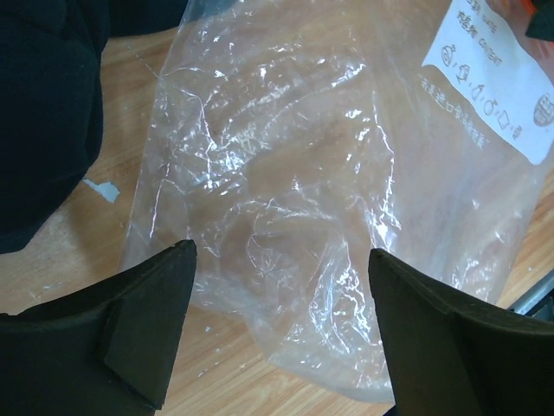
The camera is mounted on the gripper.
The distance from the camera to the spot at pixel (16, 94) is 8 centimeters.
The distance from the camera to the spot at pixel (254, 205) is 18 centimeters.
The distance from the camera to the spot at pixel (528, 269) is 29 centimeters.
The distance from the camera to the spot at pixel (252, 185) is 17 centimeters.
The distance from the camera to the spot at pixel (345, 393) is 23 centimeters.
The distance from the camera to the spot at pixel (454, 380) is 7 centimeters.
